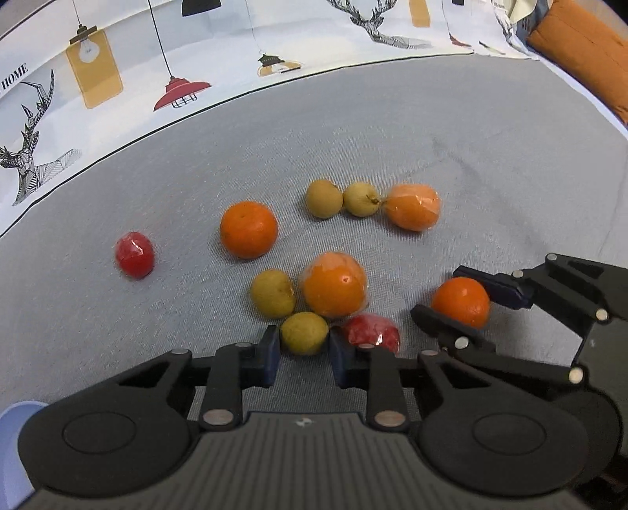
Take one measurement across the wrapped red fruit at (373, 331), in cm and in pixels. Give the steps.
Real size ≈ 3.2 cm
Edges: (340, 326), (399, 335)
Size in pixels = √((399 − 340)² + (335 − 326)²) = 60 px
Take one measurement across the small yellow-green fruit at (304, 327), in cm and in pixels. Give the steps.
Real size ≈ 2.3 cm
Edges: (304, 311), (304, 356)
Size in pixels = 356 − 311 = 45 px
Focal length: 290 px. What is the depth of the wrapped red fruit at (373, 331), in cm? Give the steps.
Depth = focal length × real size / size in pixels = 290 × 3.2 / 60 = 15.5 cm
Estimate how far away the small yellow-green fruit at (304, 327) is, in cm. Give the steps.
Depth = focal length × real size / size in pixels = 290 × 2.3 / 45 = 14.8 cm
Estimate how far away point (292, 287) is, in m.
0.168
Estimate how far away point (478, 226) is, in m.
0.204
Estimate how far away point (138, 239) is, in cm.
18.1
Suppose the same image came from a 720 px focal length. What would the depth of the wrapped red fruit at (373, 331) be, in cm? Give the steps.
Depth = focal length × real size / size in pixels = 720 × 3.2 / 60 = 38.4 cm
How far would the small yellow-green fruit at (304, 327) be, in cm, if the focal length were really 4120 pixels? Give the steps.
Depth = focal length × real size / size in pixels = 4120 × 2.3 / 45 = 210.6 cm
